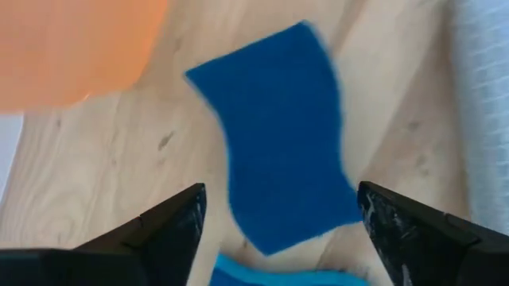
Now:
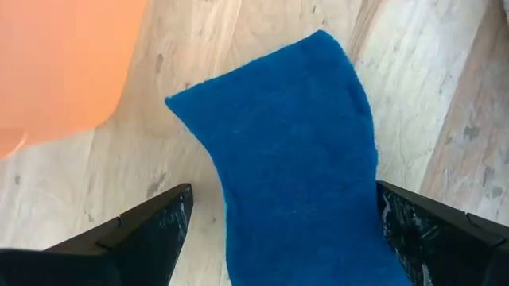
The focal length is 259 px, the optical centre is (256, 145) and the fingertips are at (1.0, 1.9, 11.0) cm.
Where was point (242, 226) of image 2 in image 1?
[239, 172]
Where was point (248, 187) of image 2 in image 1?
[244, 140]
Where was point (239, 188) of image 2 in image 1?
[238, 141]
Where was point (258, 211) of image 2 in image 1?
[252, 162]
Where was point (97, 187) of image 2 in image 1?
[120, 137]
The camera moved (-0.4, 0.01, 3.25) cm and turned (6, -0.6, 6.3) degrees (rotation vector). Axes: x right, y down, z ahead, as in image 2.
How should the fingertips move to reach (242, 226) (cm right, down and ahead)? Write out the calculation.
Same point in image 1: (239, 172)
Lens distortion: small, but there's too little parallax to triangulate reliably
Estimated depth ≈ 10.9 cm
Right of the camera = (x − centre x) × depth ÷ focal length = (242 − 256) × 10.9 ÷ 259 = -0.6 cm
Down from the camera = (y − centre y) × depth ÷ focal length = (226 − 145) × 10.9 ÷ 259 = 3.4 cm
Offset = (right, down, depth) − fingertips = (-0.6, 3.4, 10.9) − (1.0, 1.9, 11.0) = (-1.6, 1.5, -0.1) cm
Is that point where the fingertips would close? maybe
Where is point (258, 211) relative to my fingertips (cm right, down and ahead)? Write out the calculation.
Same point in image 1: (252, 162)
Lens distortion: small, but there's too little parallax to triangulate reliably
Estimated depth ≈ 10.9 cm
Right of the camera = (x − centre x) × depth ÷ focal length = (258 − 256) × 10.9 ÷ 259 = 0.1 cm
Down from the camera = (y − centre y) × depth ÷ focal length = (211 − 145) × 10.9 ÷ 259 = 2.8 cm
Offset = (right, down, depth) − fingertips = (0.1, 2.8, 10.9) − (1.0, 1.9, 11.0) = (-0.9, 0.9, -0.1) cm
Is that point where the fingertips would close? yes
